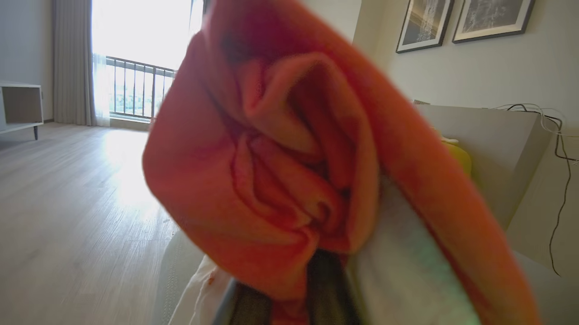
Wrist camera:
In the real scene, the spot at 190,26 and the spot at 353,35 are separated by 2.4 m, point to point.
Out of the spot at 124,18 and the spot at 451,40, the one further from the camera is the spot at 124,18.
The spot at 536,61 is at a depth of 1.1 m.
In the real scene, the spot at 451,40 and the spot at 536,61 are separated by 0.6 m, point to point.
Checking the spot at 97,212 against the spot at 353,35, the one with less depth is the spot at 97,212.
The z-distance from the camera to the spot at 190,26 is 3.2 m.
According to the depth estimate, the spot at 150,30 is 3.0 m from the camera.
